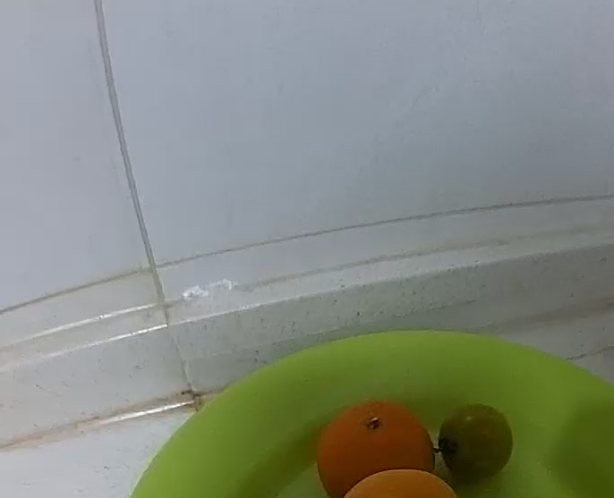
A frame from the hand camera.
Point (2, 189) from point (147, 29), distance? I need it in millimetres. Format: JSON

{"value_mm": 79}

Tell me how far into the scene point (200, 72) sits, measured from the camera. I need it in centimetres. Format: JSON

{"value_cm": 18.6}

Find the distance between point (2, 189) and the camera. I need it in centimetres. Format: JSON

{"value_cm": 18.8}

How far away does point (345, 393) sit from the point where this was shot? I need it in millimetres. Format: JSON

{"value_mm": 214}

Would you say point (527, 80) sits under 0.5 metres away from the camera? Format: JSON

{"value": true}

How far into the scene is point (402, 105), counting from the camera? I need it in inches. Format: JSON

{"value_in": 8.2}

